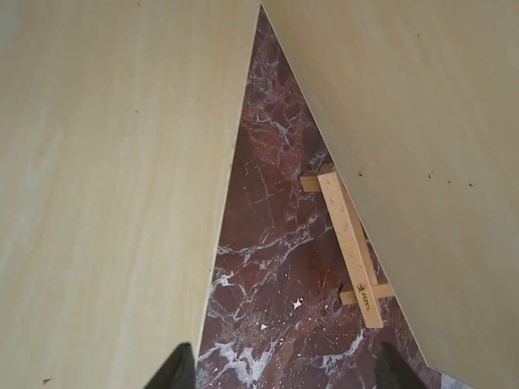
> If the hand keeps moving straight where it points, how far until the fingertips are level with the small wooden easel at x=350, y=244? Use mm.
Around 232mm forward.
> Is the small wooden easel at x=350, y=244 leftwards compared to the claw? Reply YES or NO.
NO.
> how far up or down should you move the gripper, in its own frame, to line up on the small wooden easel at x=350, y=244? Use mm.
Move the gripper 148mm down.
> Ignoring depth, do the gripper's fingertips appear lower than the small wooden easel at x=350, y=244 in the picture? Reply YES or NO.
YES.
